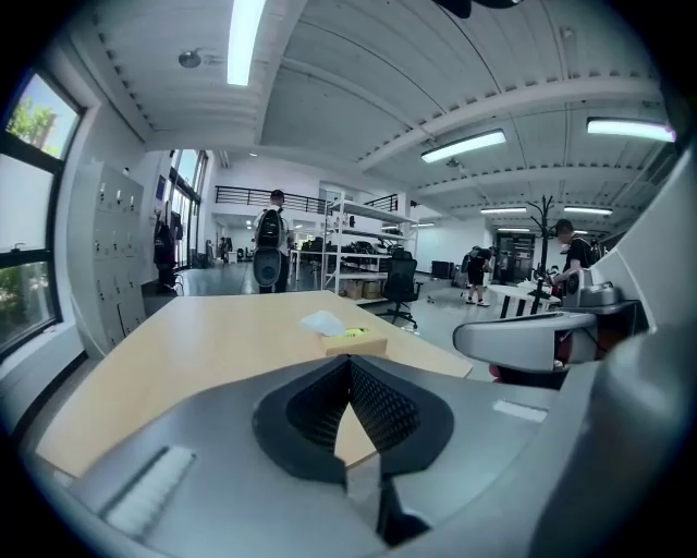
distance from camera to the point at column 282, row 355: 40.6 centimeters.
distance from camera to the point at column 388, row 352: 45.1 centimeters.
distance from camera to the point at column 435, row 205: 442.4 centimeters.
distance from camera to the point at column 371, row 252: 300.1 centimeters.
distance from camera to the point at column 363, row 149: 243.8 centimeters.
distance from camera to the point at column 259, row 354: 39.4 centimeters.
